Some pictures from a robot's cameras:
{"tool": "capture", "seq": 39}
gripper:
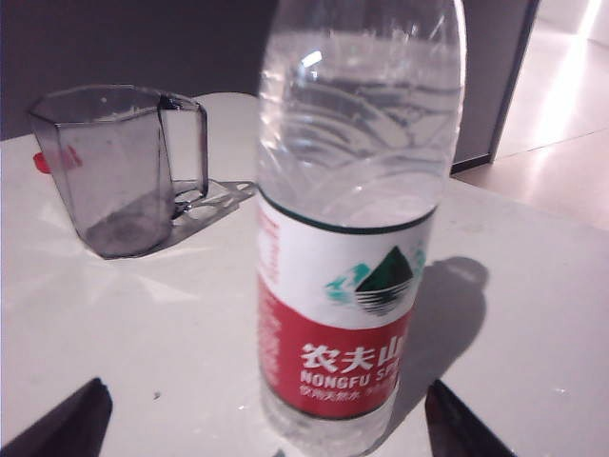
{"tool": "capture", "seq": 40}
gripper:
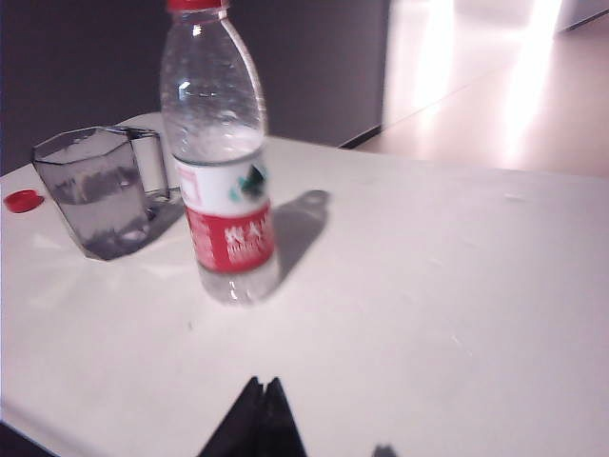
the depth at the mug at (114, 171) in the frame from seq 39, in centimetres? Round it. The depth is 27 cm.
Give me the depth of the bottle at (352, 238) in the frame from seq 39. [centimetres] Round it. Depth: 13 cm.
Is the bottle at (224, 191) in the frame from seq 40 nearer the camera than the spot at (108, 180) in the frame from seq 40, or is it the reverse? It's the bottle at (224, 191) in the frame from seq 40.
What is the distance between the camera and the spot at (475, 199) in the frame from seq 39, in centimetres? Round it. The depth is 42 cm.
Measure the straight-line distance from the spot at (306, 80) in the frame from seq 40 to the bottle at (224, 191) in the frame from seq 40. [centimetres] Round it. Roughly 203 cm in a straight line.
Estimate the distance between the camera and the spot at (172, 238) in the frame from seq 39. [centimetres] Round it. Close to 34 cm.
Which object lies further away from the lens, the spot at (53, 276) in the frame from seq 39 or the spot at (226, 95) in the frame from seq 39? Looks like the spot at (226, 95) in the frame from seq 39.
